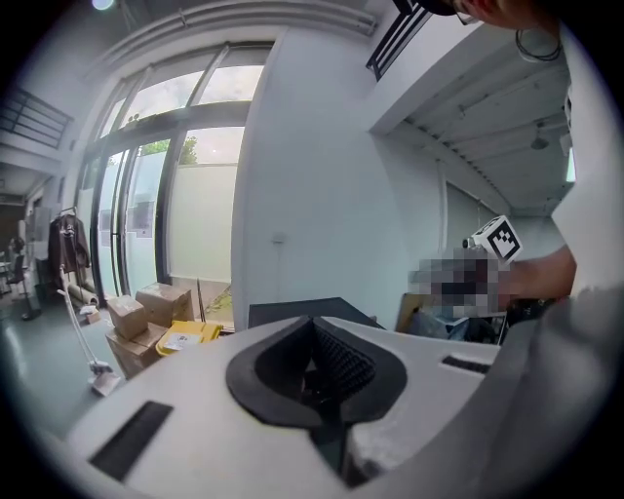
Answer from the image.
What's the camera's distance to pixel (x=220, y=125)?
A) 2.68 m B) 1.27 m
B)
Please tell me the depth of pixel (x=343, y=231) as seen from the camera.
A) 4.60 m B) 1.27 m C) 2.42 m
B)
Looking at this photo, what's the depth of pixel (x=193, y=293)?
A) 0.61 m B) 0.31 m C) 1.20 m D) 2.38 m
C)
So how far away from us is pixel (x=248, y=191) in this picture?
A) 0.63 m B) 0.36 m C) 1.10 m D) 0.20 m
C)
